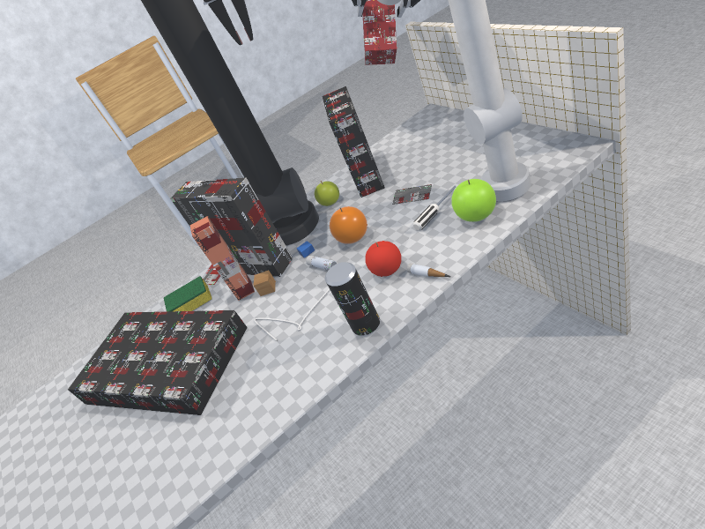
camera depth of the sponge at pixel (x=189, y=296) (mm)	1119
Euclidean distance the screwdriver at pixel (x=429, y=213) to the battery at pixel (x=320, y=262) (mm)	244
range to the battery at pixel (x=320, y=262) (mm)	1063
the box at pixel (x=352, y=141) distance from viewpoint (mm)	1133
